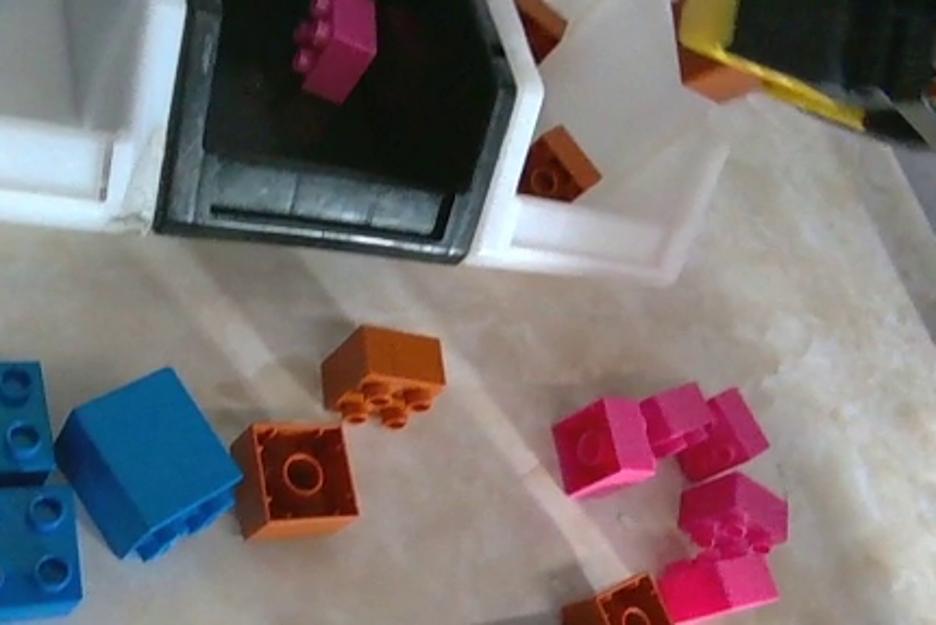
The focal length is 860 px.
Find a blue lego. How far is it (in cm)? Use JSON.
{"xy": [138, 451], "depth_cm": 22.8}
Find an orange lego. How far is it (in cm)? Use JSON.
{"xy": [386, 371], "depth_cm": 28.2}
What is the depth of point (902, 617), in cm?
43.1
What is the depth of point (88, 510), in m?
0.24
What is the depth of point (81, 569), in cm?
23.9
